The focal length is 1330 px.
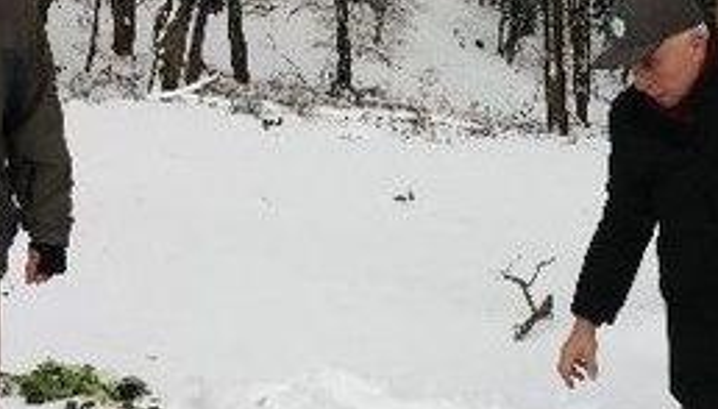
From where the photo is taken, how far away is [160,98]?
1851cm

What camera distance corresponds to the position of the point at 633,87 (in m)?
3.99

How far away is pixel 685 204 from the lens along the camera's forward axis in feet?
13.0

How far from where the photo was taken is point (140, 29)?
38.8m

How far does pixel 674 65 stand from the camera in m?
3.80

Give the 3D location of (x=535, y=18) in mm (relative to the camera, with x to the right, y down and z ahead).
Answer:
(5932, -6260, 44253)

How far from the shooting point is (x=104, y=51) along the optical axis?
35.3 meters

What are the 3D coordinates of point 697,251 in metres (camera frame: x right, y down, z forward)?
(1.03, 0.14, 3.98)

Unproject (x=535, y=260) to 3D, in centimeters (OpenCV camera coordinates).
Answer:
(149, 47, 1108)

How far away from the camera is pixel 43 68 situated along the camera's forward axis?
4.46m

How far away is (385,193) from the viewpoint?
13055 millimetres

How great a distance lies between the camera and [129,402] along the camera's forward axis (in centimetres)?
642
